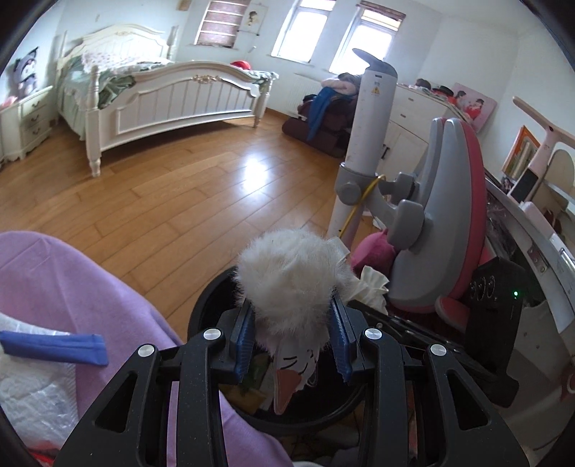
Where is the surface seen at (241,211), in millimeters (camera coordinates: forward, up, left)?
(1132, 150, 248)

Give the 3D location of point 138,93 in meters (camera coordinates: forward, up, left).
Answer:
(0.899, 0.902, 0.925)

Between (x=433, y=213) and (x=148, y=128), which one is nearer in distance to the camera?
(x=433, y=213)

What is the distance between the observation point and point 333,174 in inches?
75.56

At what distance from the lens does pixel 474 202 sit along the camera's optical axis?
0.754 feet

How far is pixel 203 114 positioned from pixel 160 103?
1.571 ft

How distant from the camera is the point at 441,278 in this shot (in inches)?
11.80

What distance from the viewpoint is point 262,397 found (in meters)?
0.386

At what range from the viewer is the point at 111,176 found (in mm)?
988

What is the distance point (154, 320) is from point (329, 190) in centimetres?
162.6

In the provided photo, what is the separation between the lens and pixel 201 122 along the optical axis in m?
1.584

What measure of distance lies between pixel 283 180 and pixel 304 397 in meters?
1.375

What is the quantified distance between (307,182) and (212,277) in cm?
108.5

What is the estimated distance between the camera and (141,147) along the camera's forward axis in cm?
130.7

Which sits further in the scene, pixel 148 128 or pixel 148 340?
pixel 148 128

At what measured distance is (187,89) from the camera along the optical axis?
1222 mm

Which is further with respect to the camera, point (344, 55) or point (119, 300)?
point (344, 55)

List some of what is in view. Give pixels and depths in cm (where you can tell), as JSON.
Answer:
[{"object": "counter", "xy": [72, 280]}, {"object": "blue strip", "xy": [54, 347]}, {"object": "black bin", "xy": [205, 305], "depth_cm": 26.8}]
